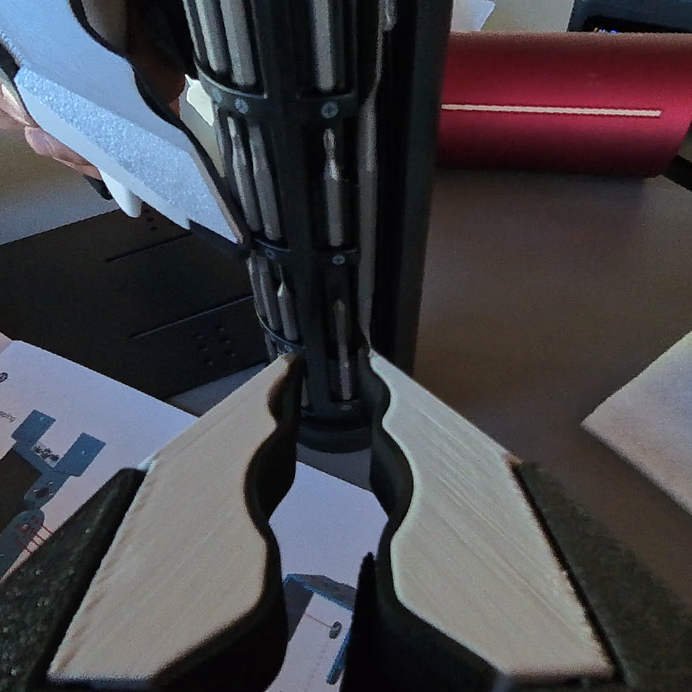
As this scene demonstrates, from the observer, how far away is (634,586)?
2.78 inches

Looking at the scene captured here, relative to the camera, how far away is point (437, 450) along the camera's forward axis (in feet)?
0.317

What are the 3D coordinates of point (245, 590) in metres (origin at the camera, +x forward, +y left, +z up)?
(0.069, 0.013, -0.033)

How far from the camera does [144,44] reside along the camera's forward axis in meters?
0.199

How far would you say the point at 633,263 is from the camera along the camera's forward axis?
260mm

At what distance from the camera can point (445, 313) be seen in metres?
0.245

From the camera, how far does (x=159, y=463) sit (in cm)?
9.3

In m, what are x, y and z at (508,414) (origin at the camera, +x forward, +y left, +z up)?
(0.210, -0.062, -0.028)

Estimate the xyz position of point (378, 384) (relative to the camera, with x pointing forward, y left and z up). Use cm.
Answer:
(11.9, -0.7, -0.9)

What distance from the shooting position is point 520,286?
254 millimetres

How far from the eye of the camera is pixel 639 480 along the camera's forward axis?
19.0cm

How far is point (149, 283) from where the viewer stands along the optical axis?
263 mm
